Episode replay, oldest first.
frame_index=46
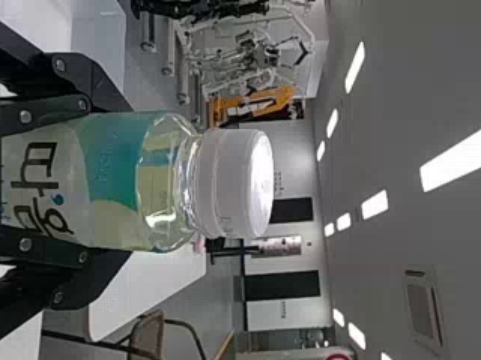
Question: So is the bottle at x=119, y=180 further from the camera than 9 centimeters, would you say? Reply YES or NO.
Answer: YES

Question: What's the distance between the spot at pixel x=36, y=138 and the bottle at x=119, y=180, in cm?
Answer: Estimated: 3 centimeters.

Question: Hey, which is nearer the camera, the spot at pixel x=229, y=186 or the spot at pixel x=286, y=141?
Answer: The spot at pixel x=229, y=186 is closer to the camera.

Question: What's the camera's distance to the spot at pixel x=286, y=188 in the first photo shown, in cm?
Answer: 738 centimeters or so.

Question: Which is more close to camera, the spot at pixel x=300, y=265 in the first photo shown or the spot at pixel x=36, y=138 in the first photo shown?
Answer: Going with the spot at pixel x=36, y=138 in the first photo shown.

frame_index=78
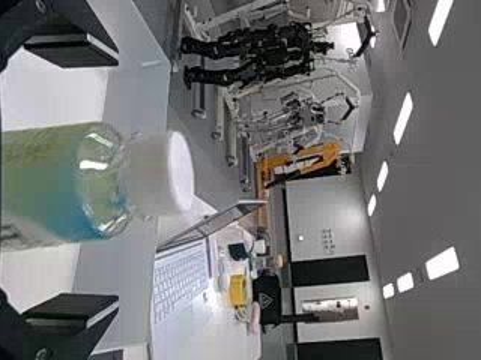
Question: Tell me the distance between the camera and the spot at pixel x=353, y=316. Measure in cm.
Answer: The camera is 633 centimeters from the spot at pixel x=353, y=316.

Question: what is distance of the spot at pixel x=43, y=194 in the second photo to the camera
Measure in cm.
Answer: About 15 centimeters.

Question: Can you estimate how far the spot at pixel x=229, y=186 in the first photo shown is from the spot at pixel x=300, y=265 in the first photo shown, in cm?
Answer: It comes to 763 centimeters.

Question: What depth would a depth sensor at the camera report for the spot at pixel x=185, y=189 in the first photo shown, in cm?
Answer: About 11 centimeters.

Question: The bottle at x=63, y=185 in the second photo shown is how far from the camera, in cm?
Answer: It's roughly 14 centimeters from the lens.

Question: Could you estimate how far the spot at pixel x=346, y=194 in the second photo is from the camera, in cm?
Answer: Roughly 694 centimeters.

